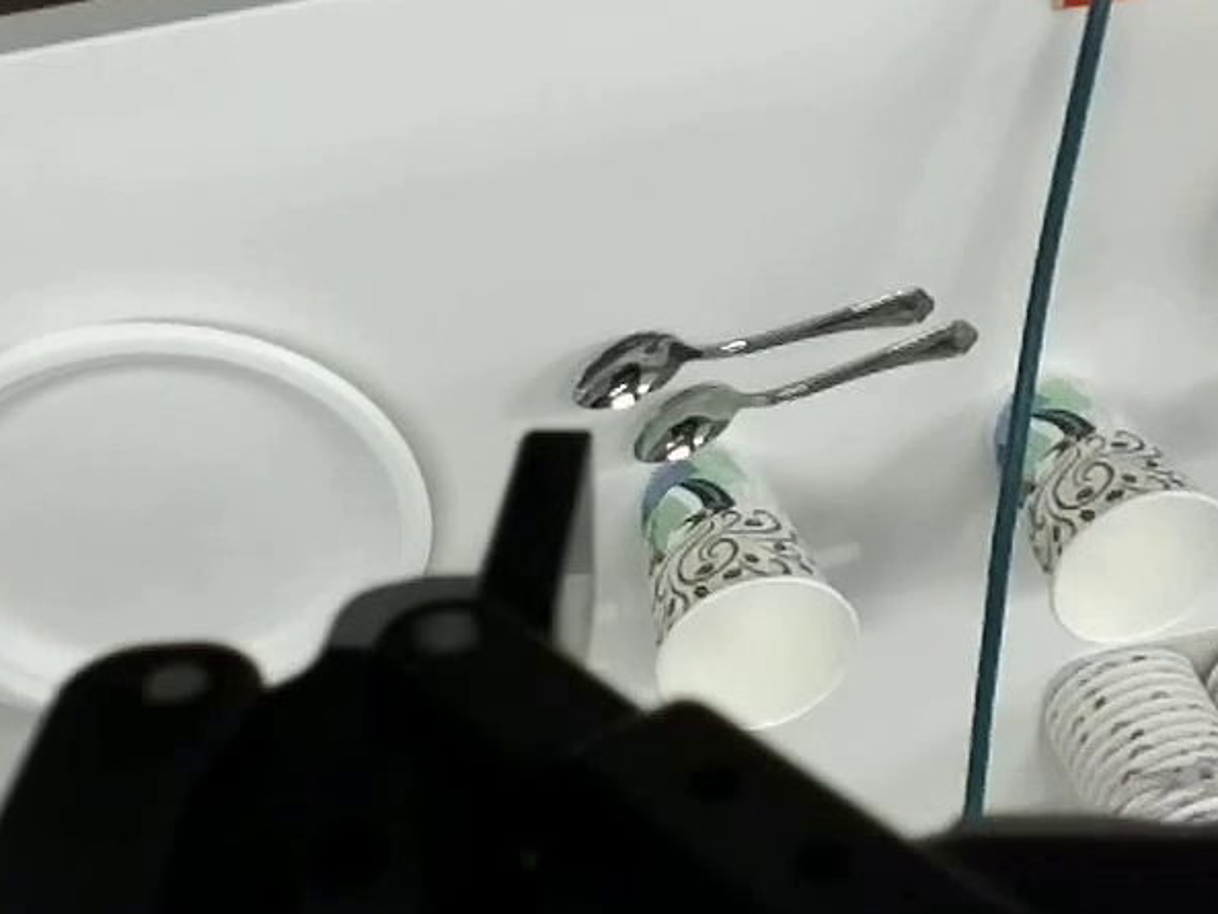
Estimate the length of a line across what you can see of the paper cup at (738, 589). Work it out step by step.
True size ≈ 7.3 cm
Opposite edges: (652, 595), (826, 583)
Size in pixels = √((826 - 652)² + (595 - 583)²) = 174 px
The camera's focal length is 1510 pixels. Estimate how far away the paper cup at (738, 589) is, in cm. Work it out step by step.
Distance = focal length × true size / size in pixels = 1510 × 7.3 / 174 = 63.4 cm
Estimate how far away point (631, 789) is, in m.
0.090
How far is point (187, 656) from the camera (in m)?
0.109
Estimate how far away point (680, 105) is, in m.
0.602
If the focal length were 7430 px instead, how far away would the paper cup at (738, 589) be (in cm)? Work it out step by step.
Distance = focal length × true size / size in pixels = 7430 × 7.3 / 174 = 311.7 cm
